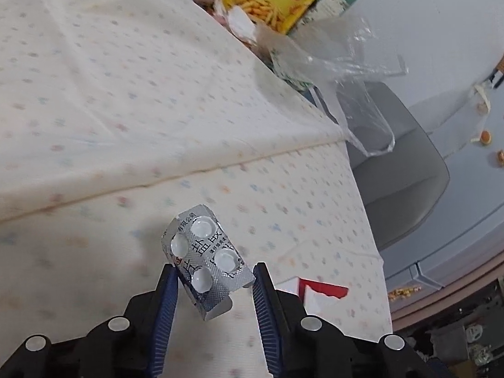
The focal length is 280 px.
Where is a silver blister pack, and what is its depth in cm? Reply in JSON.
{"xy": [196, 245], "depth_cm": 11.8}
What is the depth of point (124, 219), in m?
0.16
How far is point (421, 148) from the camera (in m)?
0.60
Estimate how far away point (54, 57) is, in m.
0.19
